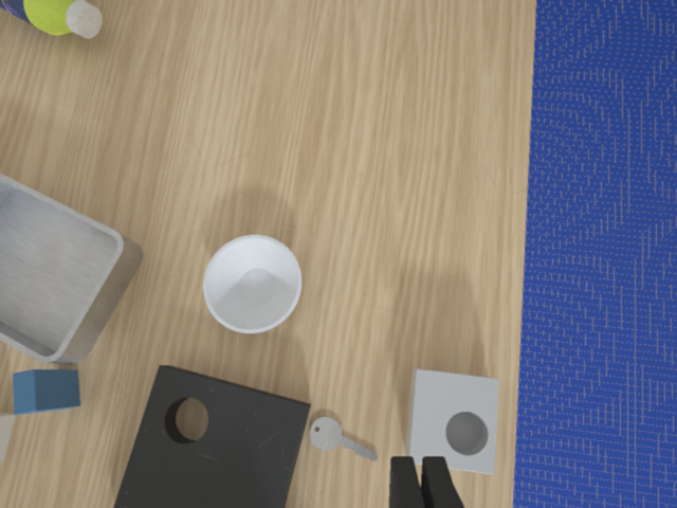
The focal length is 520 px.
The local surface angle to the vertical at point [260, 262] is 51 degrees.
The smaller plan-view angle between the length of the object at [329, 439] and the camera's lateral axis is 16 degrees.
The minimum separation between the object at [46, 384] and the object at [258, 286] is 12.5 cm.
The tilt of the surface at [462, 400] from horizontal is 0 degrees.
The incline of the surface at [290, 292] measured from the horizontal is 42 degrees.
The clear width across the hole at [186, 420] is 3.5 cm.
